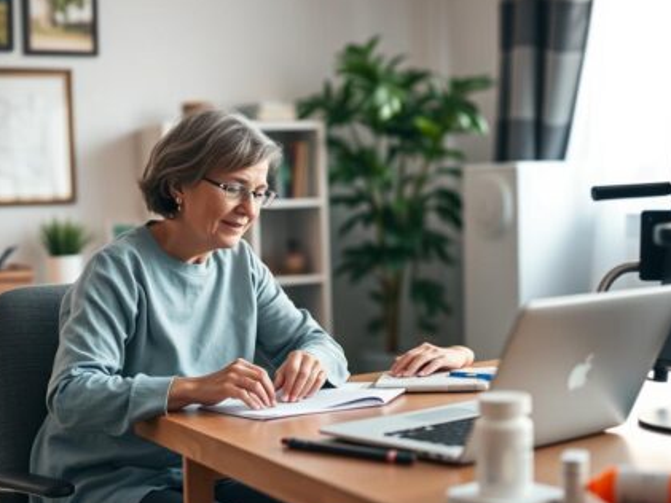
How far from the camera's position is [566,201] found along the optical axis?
14.5 ft

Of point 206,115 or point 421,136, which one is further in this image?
point 421,136

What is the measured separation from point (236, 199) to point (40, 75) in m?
2.79

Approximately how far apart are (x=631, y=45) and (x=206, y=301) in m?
2.68

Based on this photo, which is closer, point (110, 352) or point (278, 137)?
point (110, 352)

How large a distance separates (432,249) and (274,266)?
695mm

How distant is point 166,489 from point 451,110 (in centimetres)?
313

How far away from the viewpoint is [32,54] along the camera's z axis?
4.66 m

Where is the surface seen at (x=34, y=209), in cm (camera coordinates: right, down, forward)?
(-118, -17, 468)

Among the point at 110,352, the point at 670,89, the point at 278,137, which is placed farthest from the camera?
the point at 278,137

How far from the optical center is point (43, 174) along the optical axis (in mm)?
4687

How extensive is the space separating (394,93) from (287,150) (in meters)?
0.51

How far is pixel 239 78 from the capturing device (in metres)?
5.10

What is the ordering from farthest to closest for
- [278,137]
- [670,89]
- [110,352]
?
[278,137], [670,89], [110,352]

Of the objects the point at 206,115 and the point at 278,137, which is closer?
the point at 206,115

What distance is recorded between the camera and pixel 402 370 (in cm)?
209

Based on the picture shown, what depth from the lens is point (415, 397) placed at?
1.94 meters

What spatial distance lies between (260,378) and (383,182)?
318cm

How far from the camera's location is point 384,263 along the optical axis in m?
4.92

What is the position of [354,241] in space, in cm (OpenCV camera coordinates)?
(9, -5, 539)

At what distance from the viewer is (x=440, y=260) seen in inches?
208

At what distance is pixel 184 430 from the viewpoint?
1.71m

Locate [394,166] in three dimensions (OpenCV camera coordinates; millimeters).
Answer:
(267, -387, 5465)
